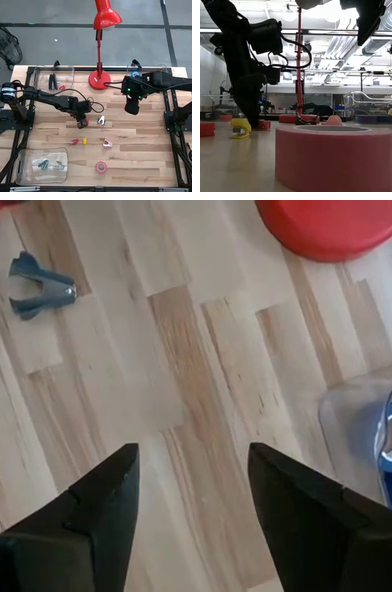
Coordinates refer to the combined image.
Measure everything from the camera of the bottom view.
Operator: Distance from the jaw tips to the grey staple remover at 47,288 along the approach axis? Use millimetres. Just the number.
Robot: 212
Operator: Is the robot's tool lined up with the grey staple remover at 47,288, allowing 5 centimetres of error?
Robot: No
